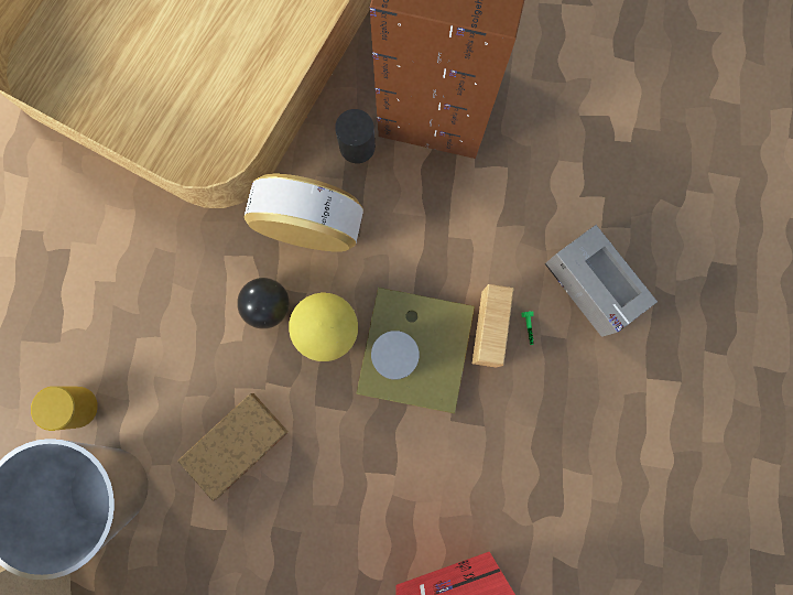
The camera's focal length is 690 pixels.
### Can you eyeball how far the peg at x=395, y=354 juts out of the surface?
~2.7 cm

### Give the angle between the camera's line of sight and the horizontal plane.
~82 deg

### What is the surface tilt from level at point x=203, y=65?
~0 deg

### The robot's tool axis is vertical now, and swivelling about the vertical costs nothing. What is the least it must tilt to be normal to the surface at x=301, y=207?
~6 deg

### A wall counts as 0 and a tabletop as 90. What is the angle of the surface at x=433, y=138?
~0 deg

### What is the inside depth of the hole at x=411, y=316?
~0.7 cm

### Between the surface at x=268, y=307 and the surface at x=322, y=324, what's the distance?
~4.7 cm

